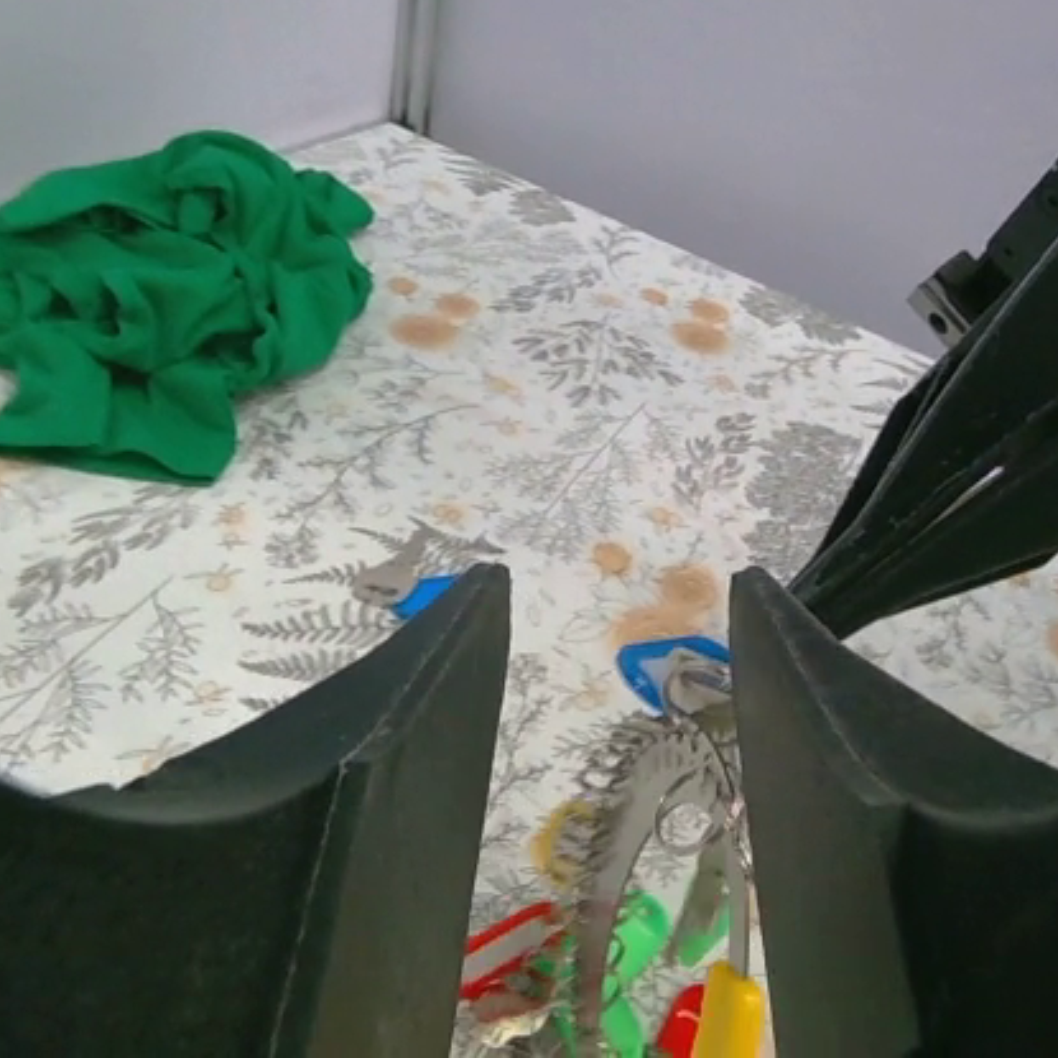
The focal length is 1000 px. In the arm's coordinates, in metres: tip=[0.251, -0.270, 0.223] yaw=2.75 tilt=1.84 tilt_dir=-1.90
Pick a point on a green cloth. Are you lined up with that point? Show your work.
Green cloth: at (154, 286)
Where the gripper would land if it went straight down: below the picture
Gap right in the picture ≈ -0.202 m
Gap up in the picture ≈ 0.326 m
Picture right, in the arm's axes = (cos(yaw), sin(yaw)) = (cos(2.75), sin(2.75)) = (-0.924, 0.382)
Picture up, in the arm's axes = (-sin(yaw), cos(yaw)) = (-0.382, -0.924)
Move = gap right × picture right + gap up × picture up = -0.202 × (-0.924, 0.382) + 0.326 × (-0.382, -0.924) = (0.062, -0.378) m
New position = tip + move = (0.251, -0.270) + (0.062, -0.378) = (0.313, -0.648) m
Distance to move = √(0.062² + (-0.378)²) = 0.383 m
Lined up (within 0.02 m)? 0.383 ≥ 0.02, so no
